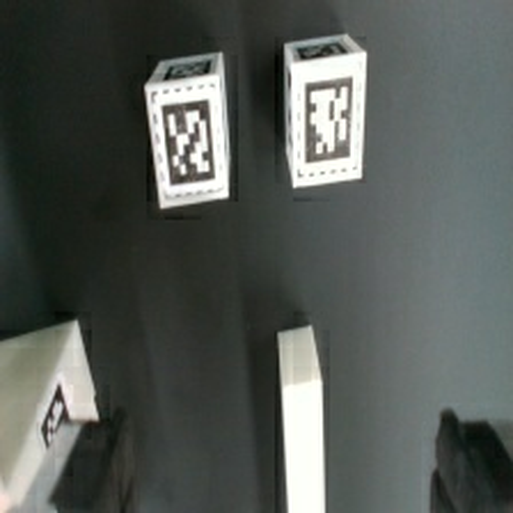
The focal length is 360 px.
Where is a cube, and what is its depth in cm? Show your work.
Location: (324, 76)
Edges: (287, 111), (362, 111)
Apparent span = 362 − 287 = 75 px
Real span ≈ 3.2 cm
Depth = focal length × real span ÷ apparent span = 360 × 3.2 ÷ 75 = 15.4 cm
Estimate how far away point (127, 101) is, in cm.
17.9
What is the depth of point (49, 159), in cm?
18.4
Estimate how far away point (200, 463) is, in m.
0.24
